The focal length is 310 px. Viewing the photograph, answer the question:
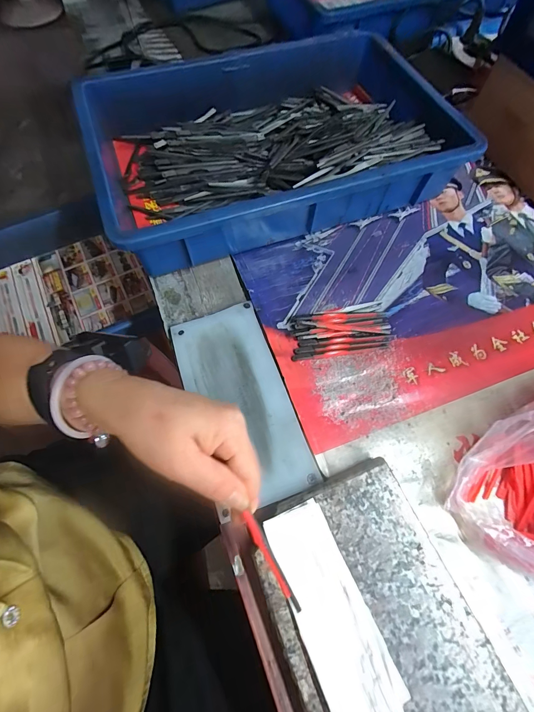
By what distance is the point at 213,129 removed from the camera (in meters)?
0.436

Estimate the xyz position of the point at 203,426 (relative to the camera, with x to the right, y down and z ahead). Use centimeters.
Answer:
(-4.1, 4.6, 20.5)

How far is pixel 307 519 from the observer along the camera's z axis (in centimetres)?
24.5

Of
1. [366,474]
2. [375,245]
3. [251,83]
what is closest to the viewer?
[366,474]

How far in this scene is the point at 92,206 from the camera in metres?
0.574

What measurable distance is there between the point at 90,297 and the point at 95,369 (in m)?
0.405

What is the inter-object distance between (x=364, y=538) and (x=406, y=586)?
0.135ft

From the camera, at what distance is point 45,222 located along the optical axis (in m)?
0.585

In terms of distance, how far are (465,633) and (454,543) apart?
2.35 inches

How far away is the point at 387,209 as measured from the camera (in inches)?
16.06

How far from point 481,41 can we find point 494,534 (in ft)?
2.389

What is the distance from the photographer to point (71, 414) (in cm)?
22.8

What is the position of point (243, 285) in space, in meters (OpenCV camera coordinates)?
(-0.027, -0.081, 0.362)

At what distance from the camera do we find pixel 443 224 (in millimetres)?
412

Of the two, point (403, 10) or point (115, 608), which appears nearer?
point (115, 608)

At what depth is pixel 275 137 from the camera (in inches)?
16.91

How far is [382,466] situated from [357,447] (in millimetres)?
31

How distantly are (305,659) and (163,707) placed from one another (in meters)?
0.214

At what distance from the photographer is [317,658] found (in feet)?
0.696

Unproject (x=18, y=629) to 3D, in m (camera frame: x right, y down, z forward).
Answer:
(-0.171, 0.189, 0.217)

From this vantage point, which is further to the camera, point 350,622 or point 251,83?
point 251,83

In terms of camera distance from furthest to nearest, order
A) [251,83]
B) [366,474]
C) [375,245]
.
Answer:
[251,83]
[375,245]
[366,474]

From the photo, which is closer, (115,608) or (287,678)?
(287,678)
